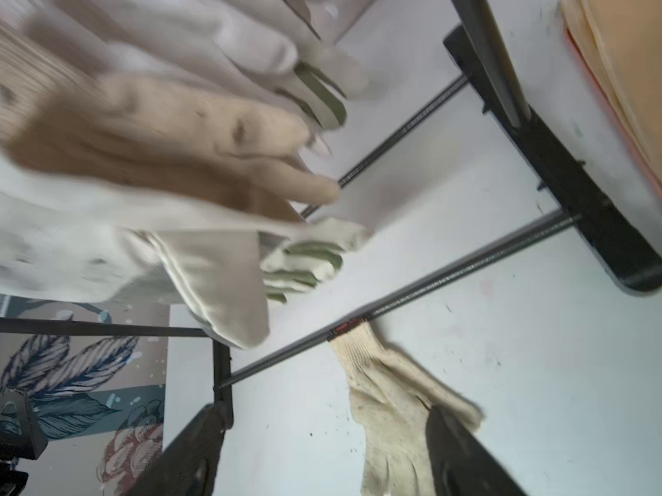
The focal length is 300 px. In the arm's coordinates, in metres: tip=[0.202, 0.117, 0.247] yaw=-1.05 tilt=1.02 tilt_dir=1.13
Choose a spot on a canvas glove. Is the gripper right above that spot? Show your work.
Canvas glove: pixel (394, 394)
Where the gripper would land: (507, 375)
Offset right in the picture ~ -0.106 m
Offset up in the picture ~ -0.024 m
Picture right, in the arm's axes = (cos(yaw), sin(yaw)) = (cos(-1.05), sin(-1.05)) = (0.498, -0.867)
Picture up, in the arm's axes = (-sin(yaw), cos(yaw)) = (0.867, 0.498)
Move = offset right * picture right + offset up * picture up = -0.106 * (0.498, -0.867) + (-0.024) * (0.867, 0.498) = (-0.074, 0.080) m
New position = tip + move = (0.202, 0.117) + (-0.074, 0.080) = (0.128, 0.197) m
Distance to move = sqrt((-0.074)**2 + 0.080**2) = 0.109 m
Lined up (within 0.02 m)? 0.109 >= 0.02, so no
